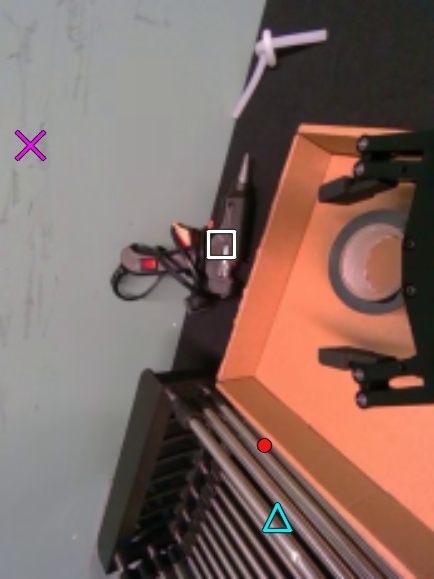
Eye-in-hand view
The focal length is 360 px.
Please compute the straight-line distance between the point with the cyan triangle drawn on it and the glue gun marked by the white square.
About 201 mm
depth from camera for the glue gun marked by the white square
About 307 mm
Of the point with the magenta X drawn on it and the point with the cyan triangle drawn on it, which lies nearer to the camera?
The point with the cyan triangle drawn on it
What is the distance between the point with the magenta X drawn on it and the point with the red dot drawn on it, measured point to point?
About 267 mm
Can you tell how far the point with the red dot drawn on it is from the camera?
About 245 mm
